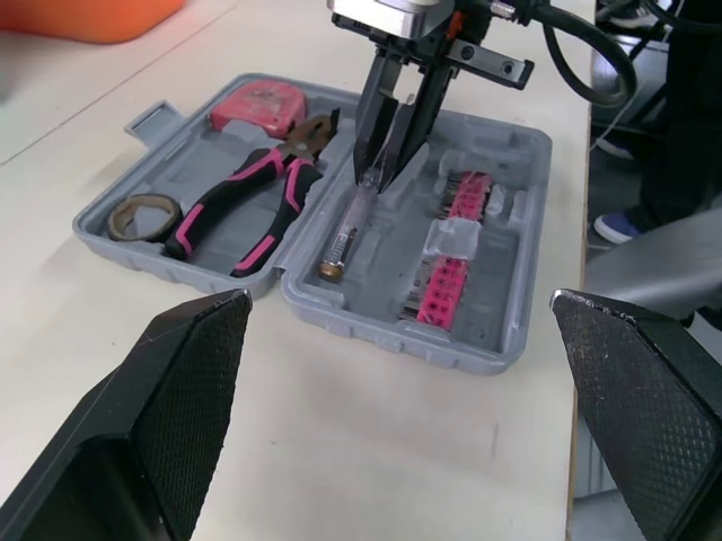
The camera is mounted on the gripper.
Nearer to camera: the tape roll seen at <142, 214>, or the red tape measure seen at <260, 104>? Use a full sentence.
Checking the tape roll seen at <142, 214> against the red tape measure seen at <260, 104>, the one with less depth is the tape roll.
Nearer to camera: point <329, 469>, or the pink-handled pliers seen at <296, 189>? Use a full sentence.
Checking point <329, 469> against the pink-handled pliers seen at <296, 189>, the one with less depth is point <329, 469>.
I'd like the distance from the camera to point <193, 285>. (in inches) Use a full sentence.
The z-distance from the camera to point <193, 285> is 9.1 inches.
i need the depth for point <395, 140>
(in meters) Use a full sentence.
Along the camera's viewing axis, point <395, 140> is 0.238 meters out.
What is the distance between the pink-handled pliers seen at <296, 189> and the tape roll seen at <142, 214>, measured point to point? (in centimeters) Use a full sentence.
The tape roll seen at <142, 214> lies at a distance from the pink-handled pliers seen at <296, 189> of about 9.0 centimeters.
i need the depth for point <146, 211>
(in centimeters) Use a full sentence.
Point <146, 211> has a depth from the camera of 26.0 centimeters.
